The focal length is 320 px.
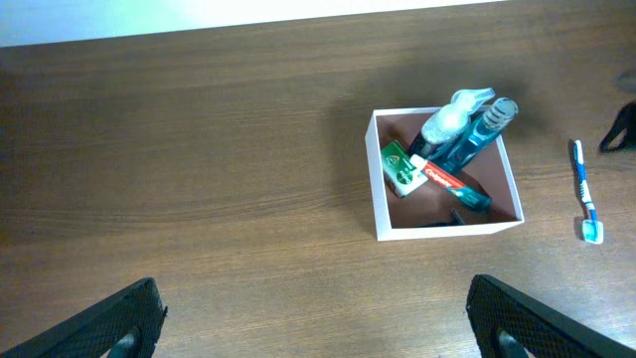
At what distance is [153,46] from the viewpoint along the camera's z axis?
0.665 meters

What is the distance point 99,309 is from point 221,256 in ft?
1.552

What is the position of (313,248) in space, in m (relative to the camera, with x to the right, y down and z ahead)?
(-0.011, 0.112, 0.527)

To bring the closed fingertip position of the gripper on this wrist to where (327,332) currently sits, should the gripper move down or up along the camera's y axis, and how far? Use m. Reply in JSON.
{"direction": "down", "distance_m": 0.197}

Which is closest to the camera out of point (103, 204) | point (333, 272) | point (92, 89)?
point (333, 272)

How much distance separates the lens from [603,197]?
558 millimetres

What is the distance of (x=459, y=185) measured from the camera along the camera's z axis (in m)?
0.524

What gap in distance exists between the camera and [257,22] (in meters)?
0.684

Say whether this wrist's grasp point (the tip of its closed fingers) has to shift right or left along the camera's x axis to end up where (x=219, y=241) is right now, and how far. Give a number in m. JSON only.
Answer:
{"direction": "left", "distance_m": 0.165}

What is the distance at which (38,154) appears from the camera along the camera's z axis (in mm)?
581

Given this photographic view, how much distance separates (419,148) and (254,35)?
16.52 inches

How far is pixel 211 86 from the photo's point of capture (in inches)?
24.89

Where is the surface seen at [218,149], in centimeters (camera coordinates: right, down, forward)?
(-18.5, -5.4, 58.5)

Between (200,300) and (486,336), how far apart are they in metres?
0.493

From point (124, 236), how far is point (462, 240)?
0.560 m

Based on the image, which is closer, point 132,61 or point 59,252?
point 59,252

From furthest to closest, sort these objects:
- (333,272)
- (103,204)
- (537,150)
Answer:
1. (537,150)
2. (103,204)
3. (333,272)

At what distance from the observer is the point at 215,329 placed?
1.588 ft

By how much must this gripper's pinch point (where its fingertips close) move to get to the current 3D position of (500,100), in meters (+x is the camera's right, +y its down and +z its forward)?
(0.233, -0.135, 0.317)

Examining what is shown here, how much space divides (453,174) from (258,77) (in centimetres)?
41.0

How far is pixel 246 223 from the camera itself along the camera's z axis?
540 mm

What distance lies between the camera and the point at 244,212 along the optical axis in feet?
1.792

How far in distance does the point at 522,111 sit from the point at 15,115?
96.9 cm

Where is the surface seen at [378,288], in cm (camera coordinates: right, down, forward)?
(9.1, 17.2, 50.6)

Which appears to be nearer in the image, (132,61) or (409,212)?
(409,212)

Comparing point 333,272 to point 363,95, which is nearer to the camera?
point 333,272

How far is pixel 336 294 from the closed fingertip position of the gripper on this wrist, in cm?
43.3
